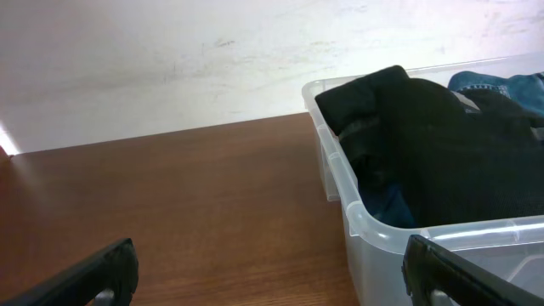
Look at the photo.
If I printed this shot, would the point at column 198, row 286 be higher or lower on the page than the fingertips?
The point at column 198, row 286 is lower in the shot.
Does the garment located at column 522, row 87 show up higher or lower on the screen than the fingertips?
In the photo, the garment located at column 522, row 87 appears higher than the fingertips.
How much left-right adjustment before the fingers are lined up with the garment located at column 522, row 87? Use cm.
30.2 cm to the right, approximately.
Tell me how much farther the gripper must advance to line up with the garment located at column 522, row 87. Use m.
0.261 m forward.
